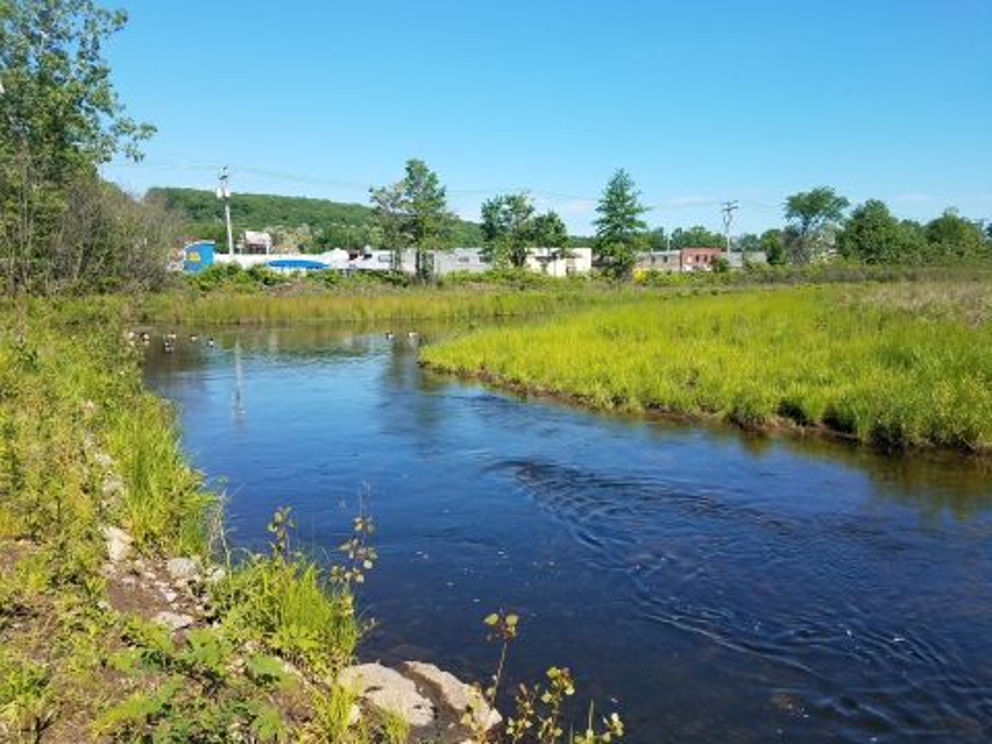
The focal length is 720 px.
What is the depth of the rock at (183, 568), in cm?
540.4
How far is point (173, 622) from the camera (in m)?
4.52
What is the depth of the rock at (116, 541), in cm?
535.9
